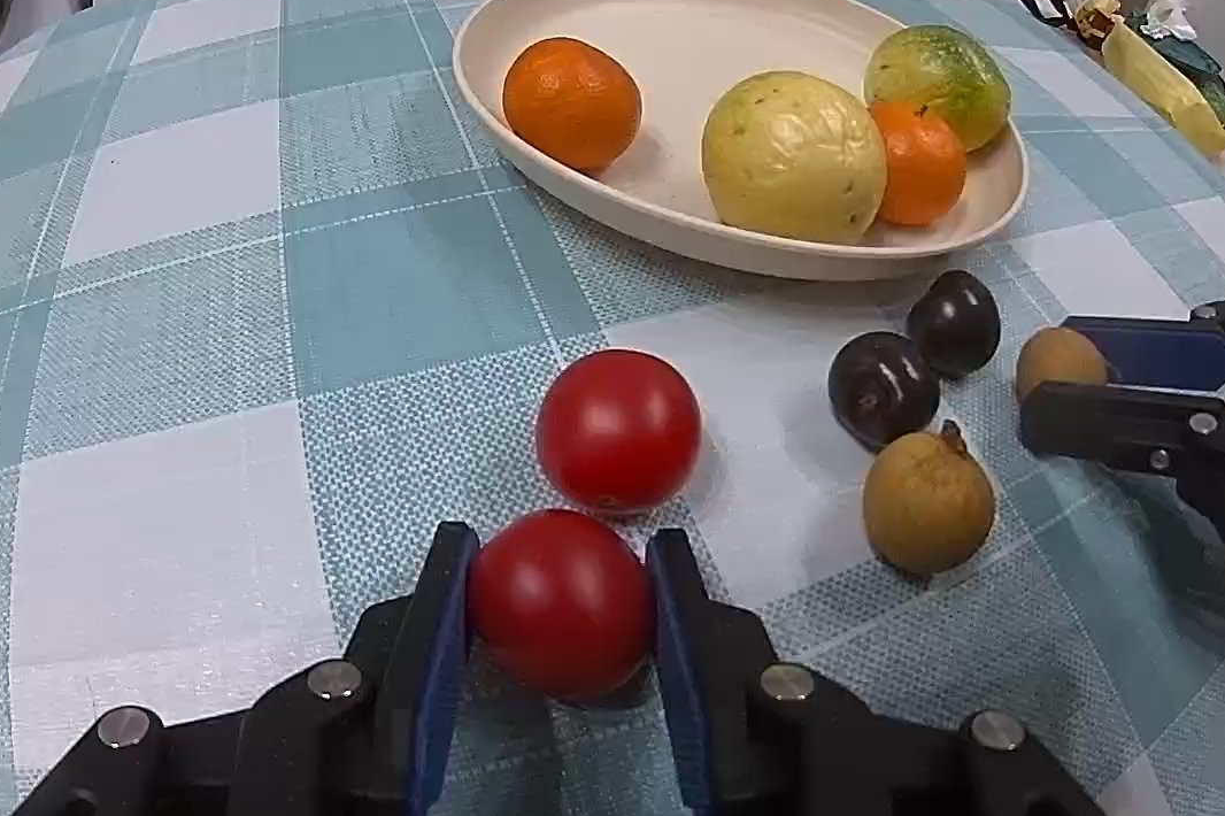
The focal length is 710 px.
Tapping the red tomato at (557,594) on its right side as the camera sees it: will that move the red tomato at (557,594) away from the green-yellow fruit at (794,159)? Yes
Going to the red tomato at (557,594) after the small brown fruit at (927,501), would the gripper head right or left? Left
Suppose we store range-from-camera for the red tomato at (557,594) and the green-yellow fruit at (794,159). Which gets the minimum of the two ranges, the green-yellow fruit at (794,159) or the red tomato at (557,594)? The red tomato
